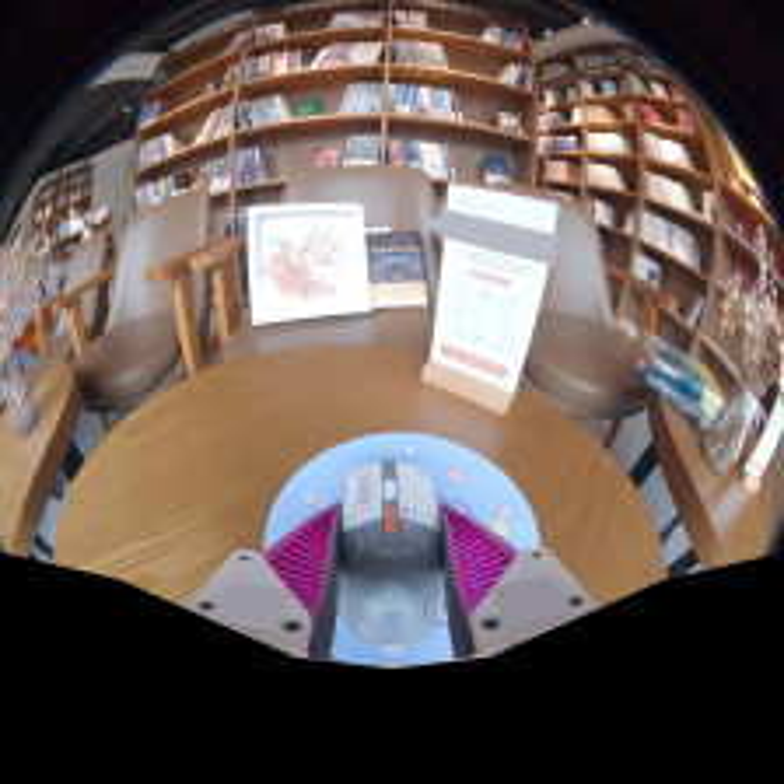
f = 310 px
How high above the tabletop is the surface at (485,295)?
About 4.4 inches

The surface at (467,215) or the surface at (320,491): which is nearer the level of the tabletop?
The surface at (320,491)

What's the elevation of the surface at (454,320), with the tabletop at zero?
About 3.0 inches

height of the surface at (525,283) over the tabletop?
About 5.4 inches

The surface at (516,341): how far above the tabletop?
About 3.1 inches

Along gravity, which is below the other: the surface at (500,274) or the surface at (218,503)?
The surface at (218,503)

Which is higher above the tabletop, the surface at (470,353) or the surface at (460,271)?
The surface at (460,271)

